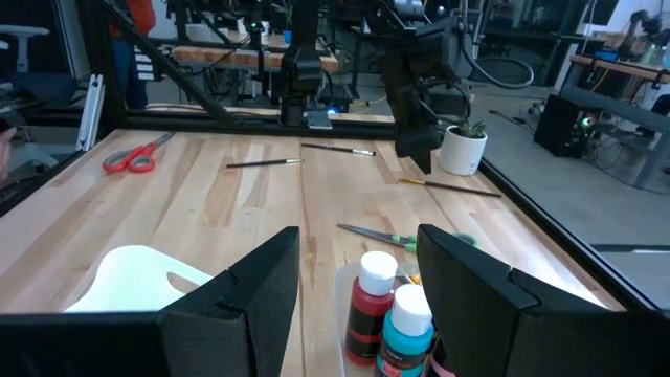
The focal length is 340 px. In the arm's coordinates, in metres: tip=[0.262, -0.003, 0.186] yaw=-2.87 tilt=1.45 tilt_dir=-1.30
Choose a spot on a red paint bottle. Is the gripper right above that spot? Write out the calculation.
Red paint bottle: at (373, 283)
Where the gripper would land: below the image
Offset right in the image ≈ 0.021 m
Offset up in the image ≈ 0.095 m
Image right, in the arm's axes = (cos(yaw), sin(yaw)) = (cos(-2.87), sin(-2.87)) = (-0.963, -0.268)
Image up, in the arm's axes = (-sin(yaw), cos(yaw)) = (0.268, -0.963)
Move = offset right × image right + offset up × image up = 0.021 × (-0.963, -0.268) + 0.095 × (0.268, -0.963) = (0.005, -0.097) m
New position = tip + move = (0.262, -0.003) + (0.005, -0.097) = (0.267, -0.100) m
Distance to move = √(0.005² + (-0.097)²) = 0.097 m
Lined up (within 0.02 m)? 0.097 ≥ 0.02, so no
